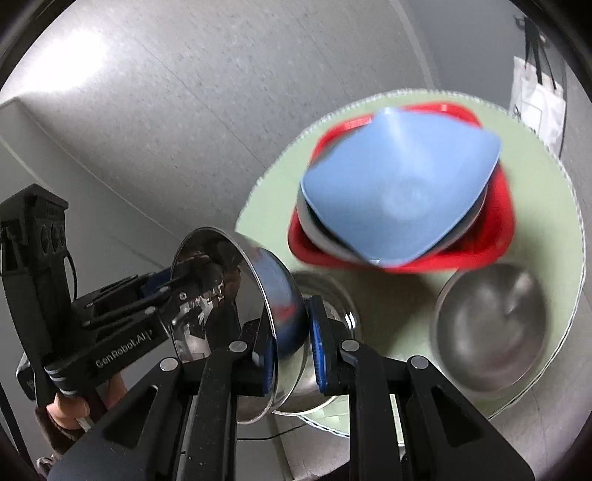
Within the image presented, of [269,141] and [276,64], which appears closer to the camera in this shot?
[276,64]

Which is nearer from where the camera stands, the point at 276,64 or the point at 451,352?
the point at 451,352

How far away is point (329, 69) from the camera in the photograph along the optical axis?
0.876 meters

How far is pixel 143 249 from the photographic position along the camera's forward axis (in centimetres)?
103.0

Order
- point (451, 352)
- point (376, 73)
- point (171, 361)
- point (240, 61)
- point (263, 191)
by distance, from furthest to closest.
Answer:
1. point (376, 73)
2. point (240, 61)
3. point (263, 191)
4. point (451, 352)
5. point (171, 361)

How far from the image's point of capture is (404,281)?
22.7 cm

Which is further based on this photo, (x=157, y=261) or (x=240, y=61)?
(x=157, y=261)

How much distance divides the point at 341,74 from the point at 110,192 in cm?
139.6

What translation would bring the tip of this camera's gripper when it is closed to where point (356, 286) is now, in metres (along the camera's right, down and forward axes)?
(0.075, 0.013, 0.131)

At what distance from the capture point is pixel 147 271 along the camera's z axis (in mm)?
972

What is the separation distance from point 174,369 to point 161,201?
134.0cm

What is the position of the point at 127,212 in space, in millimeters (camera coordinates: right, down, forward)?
(-933, -181, 1035)

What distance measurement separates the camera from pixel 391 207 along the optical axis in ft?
0.738

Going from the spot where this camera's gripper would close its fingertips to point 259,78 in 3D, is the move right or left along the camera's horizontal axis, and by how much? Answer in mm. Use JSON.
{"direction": "left", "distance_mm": 154}

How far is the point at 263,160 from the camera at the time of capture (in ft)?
3.825

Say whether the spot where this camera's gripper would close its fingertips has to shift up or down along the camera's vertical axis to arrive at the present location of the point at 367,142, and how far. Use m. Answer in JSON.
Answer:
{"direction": "up", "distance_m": 0.164}

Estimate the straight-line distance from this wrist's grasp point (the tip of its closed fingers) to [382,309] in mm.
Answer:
142

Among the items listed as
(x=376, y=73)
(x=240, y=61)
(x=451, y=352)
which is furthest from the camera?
(x=376, y=73)

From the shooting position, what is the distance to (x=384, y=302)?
230 mm

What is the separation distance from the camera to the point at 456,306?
0.556 ft

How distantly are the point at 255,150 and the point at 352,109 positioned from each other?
30.54 inches

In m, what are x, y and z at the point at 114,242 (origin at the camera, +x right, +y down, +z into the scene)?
(-0.861, -0.007, 0.859)

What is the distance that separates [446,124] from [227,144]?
1075mm

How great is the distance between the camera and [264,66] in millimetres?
808

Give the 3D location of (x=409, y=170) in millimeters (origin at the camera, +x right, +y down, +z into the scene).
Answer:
(137, -87, 233)

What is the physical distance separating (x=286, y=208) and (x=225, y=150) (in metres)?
0.847

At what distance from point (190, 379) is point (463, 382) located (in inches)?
8.64
